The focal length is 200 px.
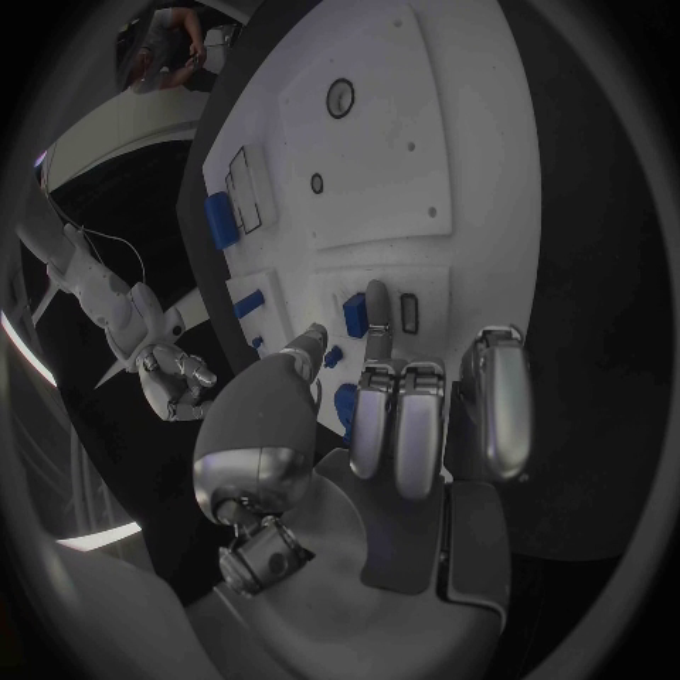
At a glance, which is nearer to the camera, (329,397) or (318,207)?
(318,207)

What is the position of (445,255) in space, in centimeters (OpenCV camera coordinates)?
(6.1, -4.1, 10.2)

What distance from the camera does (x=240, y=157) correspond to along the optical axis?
0.458 ft

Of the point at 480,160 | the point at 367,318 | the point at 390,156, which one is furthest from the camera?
the point at 367,318

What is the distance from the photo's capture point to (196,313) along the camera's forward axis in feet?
3.87

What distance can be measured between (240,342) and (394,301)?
410mm

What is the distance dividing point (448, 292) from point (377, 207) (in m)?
0.06

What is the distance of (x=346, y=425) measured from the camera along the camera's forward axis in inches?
8.81

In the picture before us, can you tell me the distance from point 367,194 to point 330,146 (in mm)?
38

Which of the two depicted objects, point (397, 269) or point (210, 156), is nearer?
point (397, 269)

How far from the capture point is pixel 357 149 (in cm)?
9.5

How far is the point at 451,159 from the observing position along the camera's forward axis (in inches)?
2.99

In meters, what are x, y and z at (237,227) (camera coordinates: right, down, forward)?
(-0.143, -0.123, 0.222)

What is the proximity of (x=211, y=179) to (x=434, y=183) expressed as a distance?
0.32 meters

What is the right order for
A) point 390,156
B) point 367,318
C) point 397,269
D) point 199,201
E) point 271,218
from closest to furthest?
point 390,156
point 397,269
point 367,318
point 271,218
point 199,201

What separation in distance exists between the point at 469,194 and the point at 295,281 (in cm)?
16.8

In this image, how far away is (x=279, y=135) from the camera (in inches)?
5.06

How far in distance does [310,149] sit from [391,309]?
11.0 centimetres

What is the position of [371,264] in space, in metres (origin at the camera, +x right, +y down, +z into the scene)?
(0.021, -0.045, 0.136)

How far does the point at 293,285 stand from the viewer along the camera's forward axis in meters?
0.20

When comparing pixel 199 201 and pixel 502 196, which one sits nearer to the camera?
pixel 502 196

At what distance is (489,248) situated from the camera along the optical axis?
0.08 meters

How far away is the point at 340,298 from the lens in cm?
15.8
